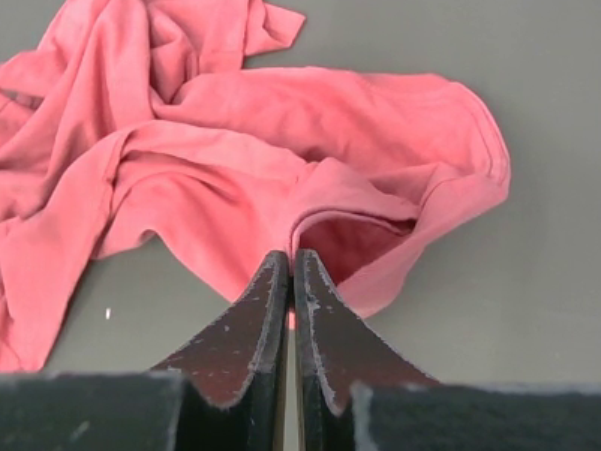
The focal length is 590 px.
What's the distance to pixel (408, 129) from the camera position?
~0.394 m
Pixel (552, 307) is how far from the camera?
~0.370 m
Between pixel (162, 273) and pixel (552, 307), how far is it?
~0.276 m
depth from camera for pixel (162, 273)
~0.452 m
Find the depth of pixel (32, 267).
~0.453 m
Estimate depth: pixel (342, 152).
~0.405 m
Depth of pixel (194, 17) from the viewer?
~0.470 m
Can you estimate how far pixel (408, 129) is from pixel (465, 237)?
~0.082 m
